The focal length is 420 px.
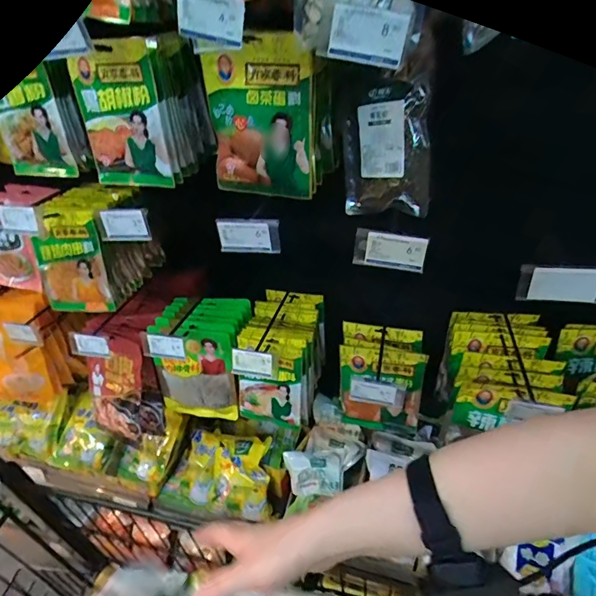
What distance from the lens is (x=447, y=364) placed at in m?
0.889

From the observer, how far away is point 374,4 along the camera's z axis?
0.384 m

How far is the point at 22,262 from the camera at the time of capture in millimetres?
792

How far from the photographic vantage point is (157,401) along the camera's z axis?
35.14 inches

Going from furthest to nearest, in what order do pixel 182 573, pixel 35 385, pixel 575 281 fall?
1. pixel 35 385
2. pixel 182 573
3. pixel 575 281

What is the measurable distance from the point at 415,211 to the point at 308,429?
67.9 cm

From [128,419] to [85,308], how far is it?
25.2 cm

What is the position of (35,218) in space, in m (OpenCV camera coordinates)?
(-0.391, -0.118, 0.632)

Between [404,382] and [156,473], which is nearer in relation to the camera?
[404,382]

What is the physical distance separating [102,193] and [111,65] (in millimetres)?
281

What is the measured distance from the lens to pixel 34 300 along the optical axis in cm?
95.1

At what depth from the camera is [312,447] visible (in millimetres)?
1068

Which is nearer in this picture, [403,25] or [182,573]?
[403,25]

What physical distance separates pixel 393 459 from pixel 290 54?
33.60 inches

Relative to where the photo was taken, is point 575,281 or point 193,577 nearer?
point 575,281

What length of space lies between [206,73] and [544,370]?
70.7cm

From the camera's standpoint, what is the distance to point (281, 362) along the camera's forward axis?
2.467 ft

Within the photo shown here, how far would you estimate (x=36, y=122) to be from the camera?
62.1cm

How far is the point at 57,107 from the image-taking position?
607 mm

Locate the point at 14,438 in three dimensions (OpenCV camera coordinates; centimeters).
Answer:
(-77.8, 38.5, 116.4)

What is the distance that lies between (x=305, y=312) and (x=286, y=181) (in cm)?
30.9

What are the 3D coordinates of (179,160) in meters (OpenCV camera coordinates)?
(-0.170, -0.198, 0.610)

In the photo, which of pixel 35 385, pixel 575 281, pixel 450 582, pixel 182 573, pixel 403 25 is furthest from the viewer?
pixel 35 385
